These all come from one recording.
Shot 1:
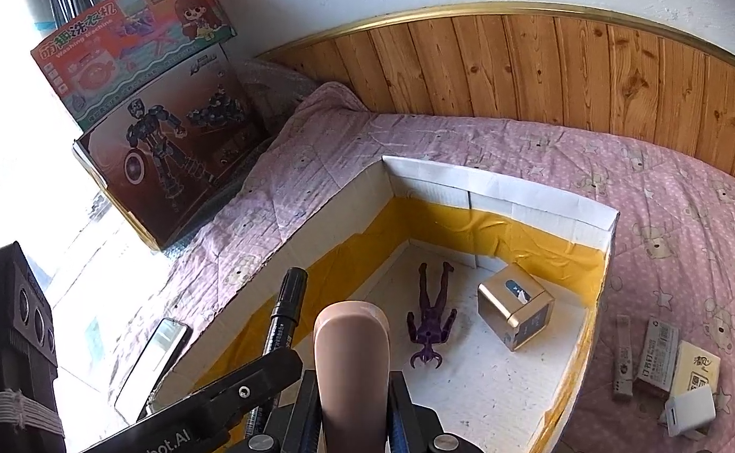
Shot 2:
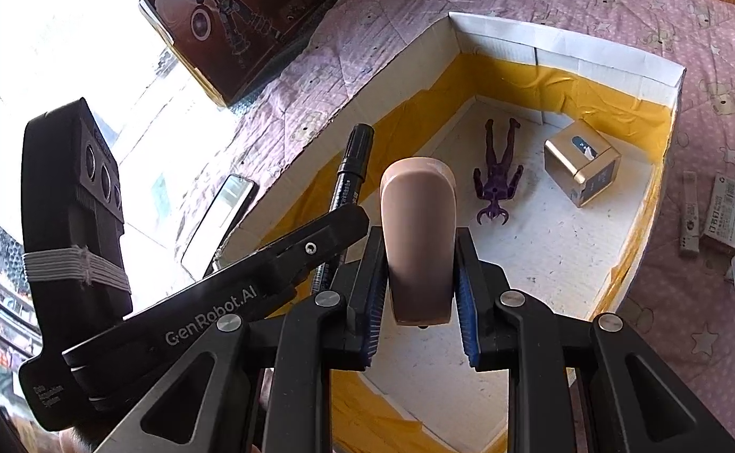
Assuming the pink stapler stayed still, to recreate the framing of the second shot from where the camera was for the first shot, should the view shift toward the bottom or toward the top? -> toward the bottom
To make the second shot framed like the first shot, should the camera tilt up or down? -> up
